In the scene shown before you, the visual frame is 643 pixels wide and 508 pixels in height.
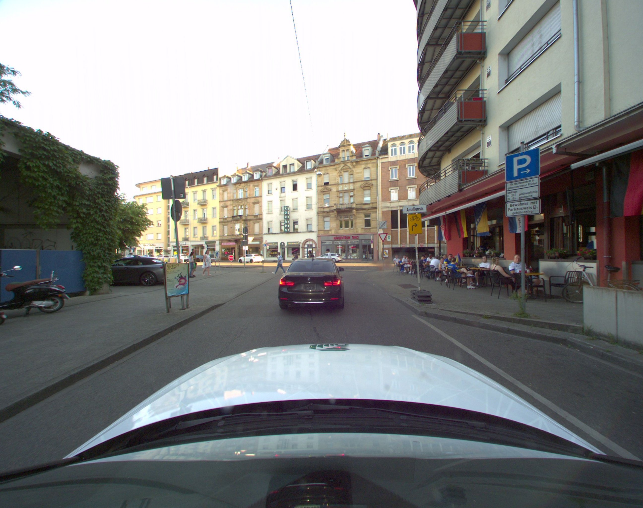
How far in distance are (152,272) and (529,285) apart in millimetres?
14891

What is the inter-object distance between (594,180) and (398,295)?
6010mm

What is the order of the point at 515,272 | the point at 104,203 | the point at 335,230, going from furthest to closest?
the point at 335,230
the point at 104,203
the point at 515,272

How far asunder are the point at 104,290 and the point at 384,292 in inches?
425

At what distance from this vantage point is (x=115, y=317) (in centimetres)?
573

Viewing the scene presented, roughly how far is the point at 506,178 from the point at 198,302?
892 centimetres

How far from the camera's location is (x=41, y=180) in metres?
7.09

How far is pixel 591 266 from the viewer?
578 centimetres

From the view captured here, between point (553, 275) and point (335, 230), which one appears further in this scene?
point (335, 230)

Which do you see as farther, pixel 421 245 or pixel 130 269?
pixel 421 245

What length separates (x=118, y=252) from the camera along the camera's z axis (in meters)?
9.63

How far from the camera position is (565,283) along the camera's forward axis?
650 centimetres

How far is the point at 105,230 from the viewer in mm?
9139

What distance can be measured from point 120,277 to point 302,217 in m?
33.9

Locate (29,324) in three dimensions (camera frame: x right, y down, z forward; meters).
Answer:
(-6.23, 1.49, 5.05)

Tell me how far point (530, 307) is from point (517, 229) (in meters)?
3.98

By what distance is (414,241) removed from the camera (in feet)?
121

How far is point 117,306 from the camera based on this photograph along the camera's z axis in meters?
6.77

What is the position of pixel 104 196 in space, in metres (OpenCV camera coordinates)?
(-8.32, -2.09, 9.05)

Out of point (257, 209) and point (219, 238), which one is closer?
point (257, 209)

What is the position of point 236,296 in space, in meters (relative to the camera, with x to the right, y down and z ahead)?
(-3.38, 1.63, 9.07)

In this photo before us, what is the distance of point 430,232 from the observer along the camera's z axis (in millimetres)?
35957

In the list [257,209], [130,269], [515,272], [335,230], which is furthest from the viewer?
[257,209]
